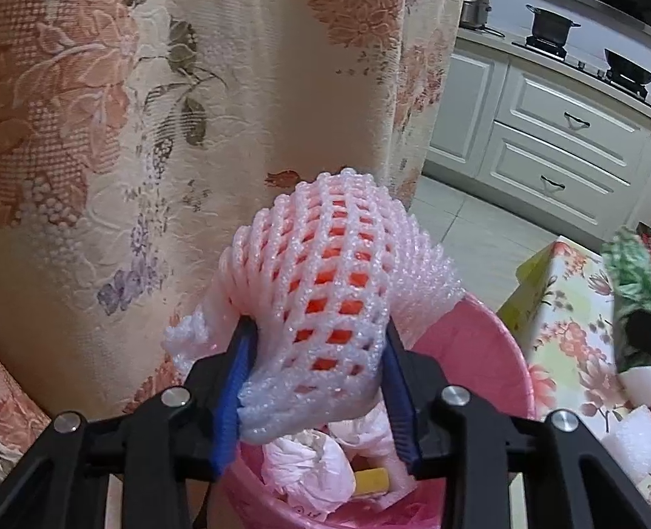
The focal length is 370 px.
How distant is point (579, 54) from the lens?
1452 millimetres

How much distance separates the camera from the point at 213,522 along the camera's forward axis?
0.31 metres

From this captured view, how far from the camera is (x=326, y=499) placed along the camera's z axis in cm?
26.4

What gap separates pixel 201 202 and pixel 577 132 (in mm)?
1696

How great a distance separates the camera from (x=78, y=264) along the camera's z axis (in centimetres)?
11.8

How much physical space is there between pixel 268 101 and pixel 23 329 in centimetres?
20.4

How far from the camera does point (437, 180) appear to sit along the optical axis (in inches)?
73.22

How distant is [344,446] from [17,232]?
0.972 ft

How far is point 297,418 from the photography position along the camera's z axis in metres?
0.10

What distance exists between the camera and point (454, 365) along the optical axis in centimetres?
34.0

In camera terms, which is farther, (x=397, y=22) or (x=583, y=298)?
(x=583, y=298)

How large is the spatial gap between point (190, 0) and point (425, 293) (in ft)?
0.58

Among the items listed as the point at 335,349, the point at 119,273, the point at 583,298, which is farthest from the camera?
the point at 583,298

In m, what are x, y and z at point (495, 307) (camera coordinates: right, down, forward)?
(0.614, 0.165, 1.255)

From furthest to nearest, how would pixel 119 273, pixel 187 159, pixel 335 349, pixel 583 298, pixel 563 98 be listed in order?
pixel 563 98 → pixel 583 298 → pixel 187 159 → pixel 119 273 → pixel 335 349

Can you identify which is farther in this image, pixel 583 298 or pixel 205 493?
pixel 583 298

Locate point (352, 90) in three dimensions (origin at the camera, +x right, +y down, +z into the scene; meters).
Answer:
(0.021, -0.131, 0.261)

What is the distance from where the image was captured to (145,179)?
0.520ft

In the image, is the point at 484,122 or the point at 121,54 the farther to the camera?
the point at 484,122

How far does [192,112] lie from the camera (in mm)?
186

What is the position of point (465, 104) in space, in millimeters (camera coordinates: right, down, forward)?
(655, -729, 1539)

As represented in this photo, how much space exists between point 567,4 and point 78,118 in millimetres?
2282

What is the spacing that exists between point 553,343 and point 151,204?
42.0 centimetres
